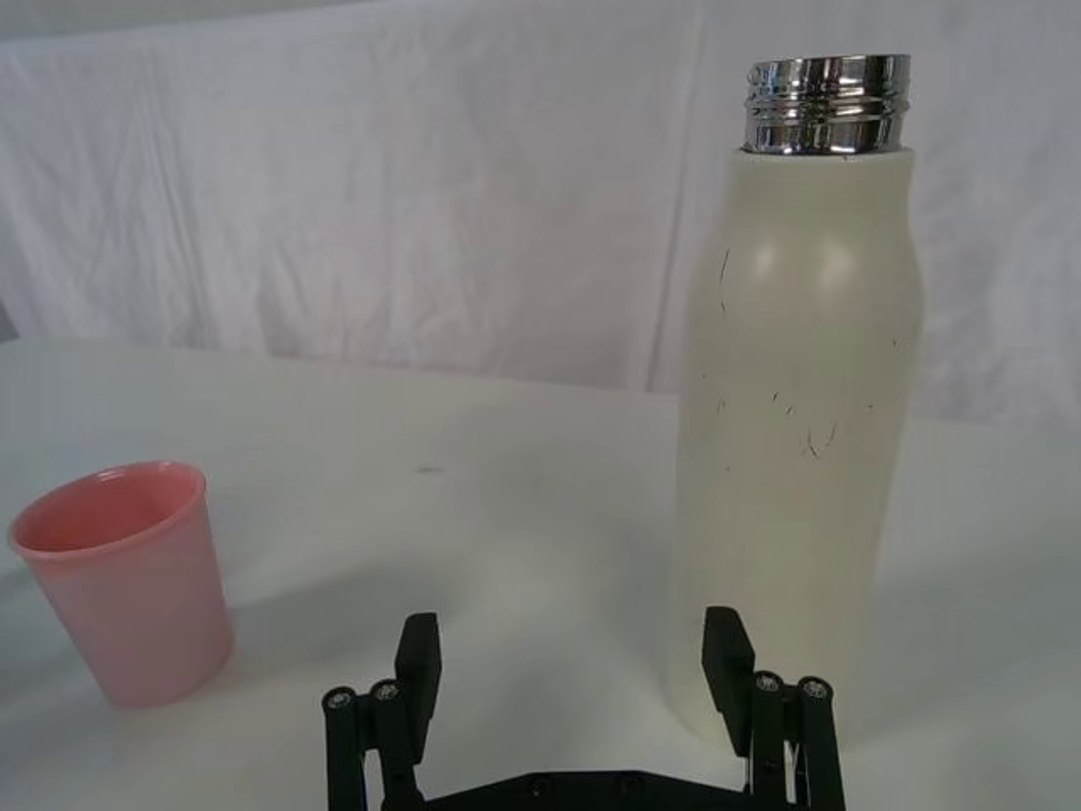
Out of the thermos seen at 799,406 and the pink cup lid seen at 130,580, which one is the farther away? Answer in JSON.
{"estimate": "pink cup lid"}
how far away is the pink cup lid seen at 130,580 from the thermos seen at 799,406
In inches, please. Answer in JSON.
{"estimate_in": 9.5}
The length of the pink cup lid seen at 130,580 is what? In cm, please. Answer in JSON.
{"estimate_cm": 10.0}
